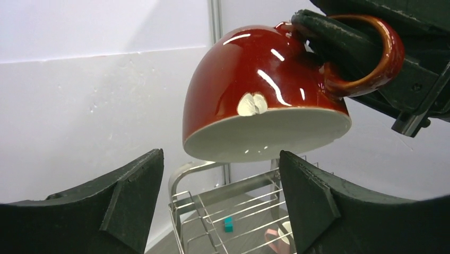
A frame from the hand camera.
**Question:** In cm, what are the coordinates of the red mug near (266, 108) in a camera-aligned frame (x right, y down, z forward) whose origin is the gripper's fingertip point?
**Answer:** 2.2, -2.7, -4.1

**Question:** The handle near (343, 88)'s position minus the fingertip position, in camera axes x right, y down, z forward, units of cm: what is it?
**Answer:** 5.9, -3.7, -3.9

